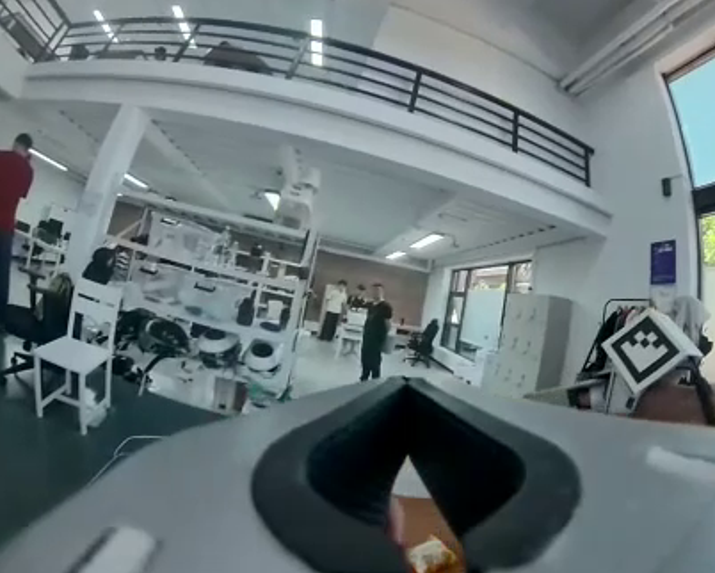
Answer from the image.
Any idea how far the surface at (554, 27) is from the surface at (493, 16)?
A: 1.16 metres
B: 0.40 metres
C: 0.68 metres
A
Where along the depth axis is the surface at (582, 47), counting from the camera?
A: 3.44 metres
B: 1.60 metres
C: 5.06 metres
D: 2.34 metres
D
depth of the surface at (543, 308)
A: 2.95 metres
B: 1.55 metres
A
